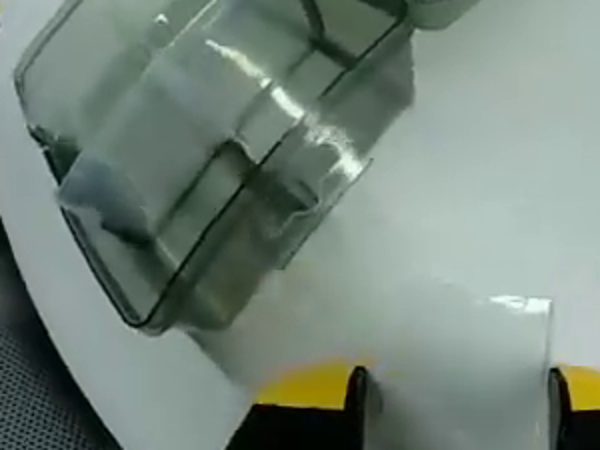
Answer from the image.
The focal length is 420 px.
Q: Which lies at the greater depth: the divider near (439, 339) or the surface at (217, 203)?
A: surface at (217, 203)
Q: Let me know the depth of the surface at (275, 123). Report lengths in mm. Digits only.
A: 160
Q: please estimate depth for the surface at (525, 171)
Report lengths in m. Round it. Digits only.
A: 0.12
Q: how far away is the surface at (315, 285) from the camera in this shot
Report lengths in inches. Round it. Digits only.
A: 6
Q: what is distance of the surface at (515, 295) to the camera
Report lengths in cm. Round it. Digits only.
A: 12
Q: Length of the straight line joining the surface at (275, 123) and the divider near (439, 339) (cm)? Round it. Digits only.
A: 10
